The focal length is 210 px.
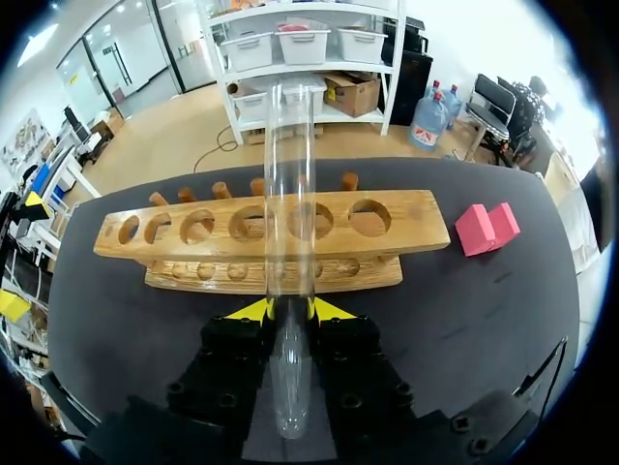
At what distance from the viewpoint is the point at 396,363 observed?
12.4 cm

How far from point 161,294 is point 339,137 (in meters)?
1.515

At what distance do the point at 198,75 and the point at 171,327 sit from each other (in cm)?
351.1

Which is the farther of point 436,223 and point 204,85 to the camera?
point 204,85

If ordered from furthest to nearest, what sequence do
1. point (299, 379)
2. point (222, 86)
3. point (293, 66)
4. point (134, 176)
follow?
1. point (134, 176)
2. point (222, 86)
3. point (293, 66)
4. point (299, 379)

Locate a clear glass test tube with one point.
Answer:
(288, 253)

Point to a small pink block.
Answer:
(486,228)

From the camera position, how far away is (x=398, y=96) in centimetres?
122.8

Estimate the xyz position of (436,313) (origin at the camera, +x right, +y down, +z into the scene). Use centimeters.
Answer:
(12.6, 8.0, 14.0)

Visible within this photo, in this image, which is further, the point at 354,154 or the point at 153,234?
the point at 354,154

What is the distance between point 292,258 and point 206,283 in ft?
0.356

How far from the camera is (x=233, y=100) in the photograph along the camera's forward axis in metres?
1.130

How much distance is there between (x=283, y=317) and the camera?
8.7 cm

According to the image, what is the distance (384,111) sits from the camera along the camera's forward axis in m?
1.371

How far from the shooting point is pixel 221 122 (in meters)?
1.706

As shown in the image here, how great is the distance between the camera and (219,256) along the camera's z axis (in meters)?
0.093

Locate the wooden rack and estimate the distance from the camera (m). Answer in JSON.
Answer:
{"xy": [221, 232], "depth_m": 0.098}

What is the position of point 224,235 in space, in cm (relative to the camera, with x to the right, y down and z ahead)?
(-3.6, 0.5, 9.7)

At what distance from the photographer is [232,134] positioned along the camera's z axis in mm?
1573

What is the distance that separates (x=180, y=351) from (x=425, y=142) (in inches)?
68.90
